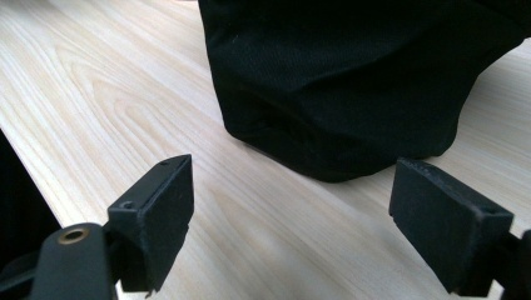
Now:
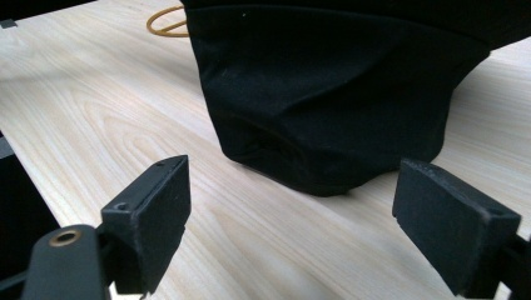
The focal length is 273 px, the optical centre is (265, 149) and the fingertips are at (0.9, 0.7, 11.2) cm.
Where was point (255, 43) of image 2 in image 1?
[274, 7]
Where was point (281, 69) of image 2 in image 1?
[301, 40]
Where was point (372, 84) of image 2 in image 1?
[400, 66]
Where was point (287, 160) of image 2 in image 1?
[297, 142]
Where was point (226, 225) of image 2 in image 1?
[225, 206]
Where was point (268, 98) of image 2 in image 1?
[285, 71]
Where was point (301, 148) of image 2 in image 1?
[317, 130]
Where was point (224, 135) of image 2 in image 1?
[229, 110]
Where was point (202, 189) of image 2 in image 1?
[200, 166]
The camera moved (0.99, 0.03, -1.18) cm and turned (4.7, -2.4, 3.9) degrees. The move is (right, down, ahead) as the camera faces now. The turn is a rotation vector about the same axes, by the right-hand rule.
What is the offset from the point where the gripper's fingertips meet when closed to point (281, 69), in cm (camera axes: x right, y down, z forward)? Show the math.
Same point in image 1: (301, 40)
Lens distortion: small
Corrected for the turn = (301, 40) rotated by (-4.7, 2.4, -3.9) degrees = (305, 62)
Shift in x = 305 - 281 = 24 px
Pixels from centre = 305 - 265 = 40 px
Depth = (focal length * move right - pixels from centre * move ahead) / shift = (273 * 0.99 - 40 * (-1.18)) / 24 = (270.27 - (-47.2)) / 24 = 317.47 / 24 = 13.2 cm
Right of the camera = (x - centre x) * depth / focal length = (281 - 265) * 13.2 / 273 = 0.8 cm
Down from the camera = (y - centre y) * depth / focal length = (69 - 149) * 13.2 / 273 = -3.9 cm
From the fingertips = (right, down, depth) - fingertips = (0.8, -3.9, 13.2) - (0.9, 0.7, 11.2) = (-0.1, -4.6, 2.0) cm
Is that point where the fingertips would close? no
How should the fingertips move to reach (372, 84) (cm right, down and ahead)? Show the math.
Same point in image 1: (400, 66)
Lens distortion: small
Corrected for the turn = (400, 66) rotated by (-4.7, 2.4, -3.9) degrees = (406, 79)
Shift in x = 406 - 372 = 34 px
Pixels from centre = 406 - 265 = 141 px
Depth = (focal length * move right - pixels from centre * move ahead) / shift = (273 * 0.99 - 141 * (-1.18)) / 34 = (270.27 - (-166.38)) / 34 = 436.65 / 34 = 12.8 cm
Right of the camera = (x - centre x) * depth / focal length = (372 - 265) * 12.8 / 273 = 5.0 cm
Down from the camera = (y - centre y) * depth / focal length = (84 - 149) * 12.8 / 273 = -3.0 cm
From the fingertips = (right, down, depth) - fingertips = (5.0, -3.0, 12.8) - (0.9, 0.7, 11.2) = (4.1, -3.7, 1.6) cm
Is that point where the fingertips would close? no
